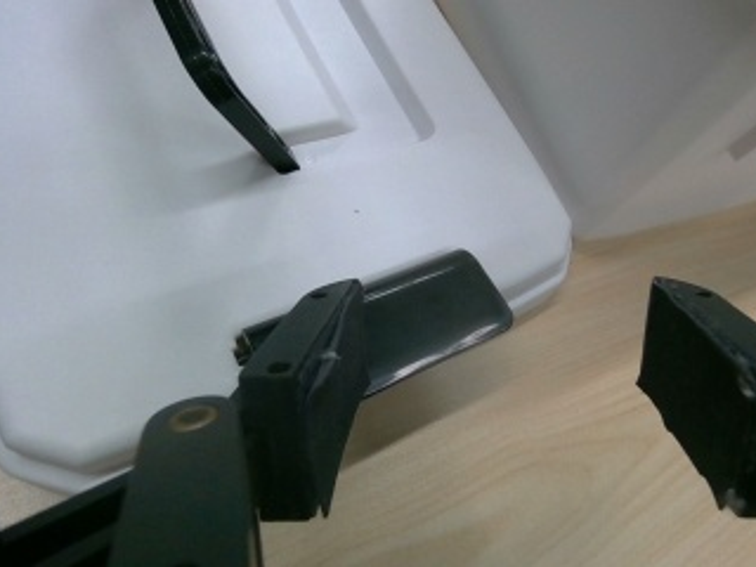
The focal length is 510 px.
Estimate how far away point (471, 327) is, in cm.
14.2
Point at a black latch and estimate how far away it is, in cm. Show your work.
Position in the image: (428, 317)
Edges: (400, 272), (442, 360)
Apparent size = √((442 - 400)² + (360 - 272)²) = 98 px
True size ≈ 2.8 cm
Depth = focal length · true size / apparent size = 510 · 2.8 / 98 = 14.6 cm
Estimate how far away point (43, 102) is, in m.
0.145
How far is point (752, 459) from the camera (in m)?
0.071
